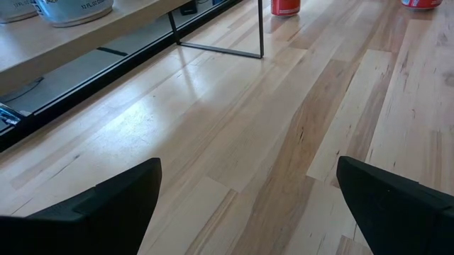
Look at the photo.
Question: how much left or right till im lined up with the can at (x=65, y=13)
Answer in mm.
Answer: 133 millimetres left.

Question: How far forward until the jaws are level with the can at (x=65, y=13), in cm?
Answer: 9.3 centimetres forward.

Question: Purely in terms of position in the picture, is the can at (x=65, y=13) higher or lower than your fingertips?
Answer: Higher.

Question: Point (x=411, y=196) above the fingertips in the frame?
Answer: No.

